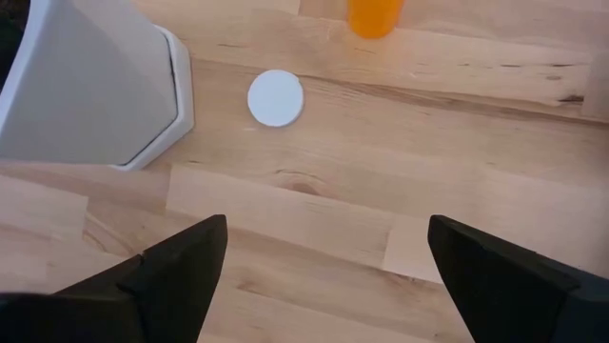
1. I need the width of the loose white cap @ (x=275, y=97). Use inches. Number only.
1.8
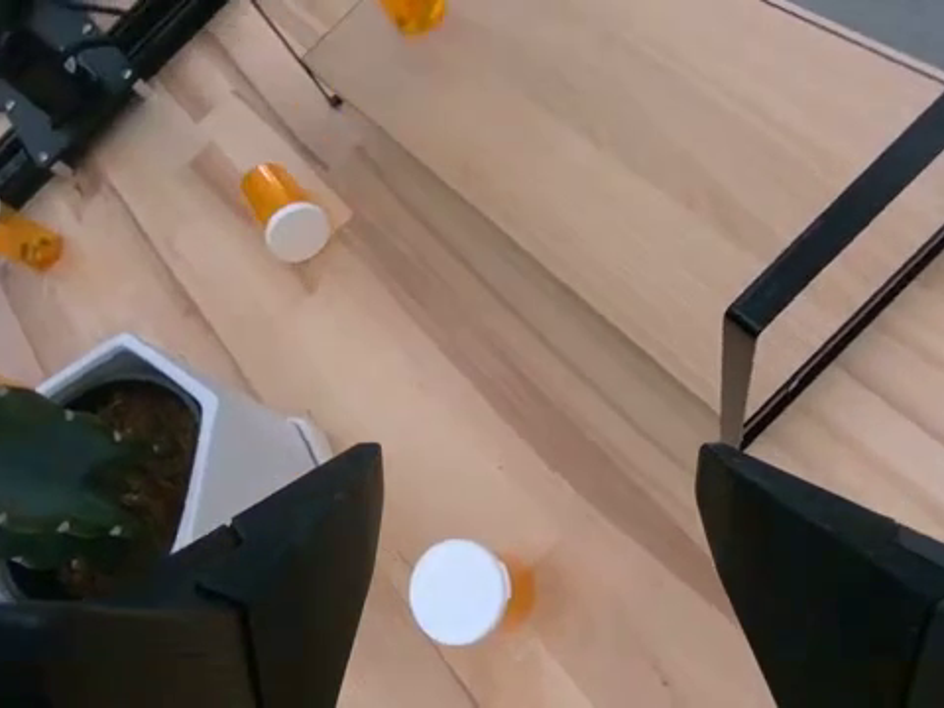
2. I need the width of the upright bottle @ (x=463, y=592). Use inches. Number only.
1.7
